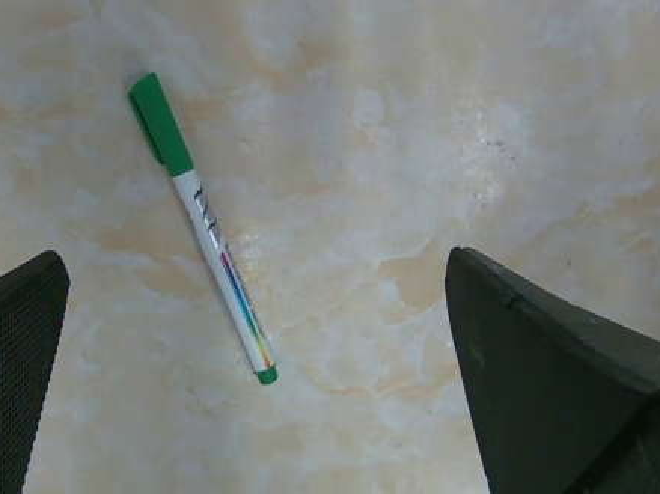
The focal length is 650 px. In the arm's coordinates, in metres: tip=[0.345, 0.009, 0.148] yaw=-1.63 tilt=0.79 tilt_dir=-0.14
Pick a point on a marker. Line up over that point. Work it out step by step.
Marker: pixel (158, 124)
Going straight down, the gripper lands at: (230, 199)
Gap right in the picture ≈ -0.030 m
Gap up in the picture ≈ 0.032 m
Picture right, in the arm's axes = (cos(yaw), sin(yaw)) = (cos(-1.63), sin(-1.63)) = (-0.059, -0.998)
Picture up, in the arm's axes = (-sin(yaw), cos(yaw)) = (0.998, -0.059)
Move = gap right × picture right + gap up × picture up = -0.030 × (-0.059, -0.998) + 0.032 × (0.998, -0.059) = (0.034, 0.028) m
New position = tip + move = (0.345, 0.009) + (0.034, 0.028) = (0.379, 0.037) m
Length of the move = √(0.034² + 0.028²) = 0.044 m
Lined up before the move (within 0.02 m)? 0.044 ≥ 0.02, so no
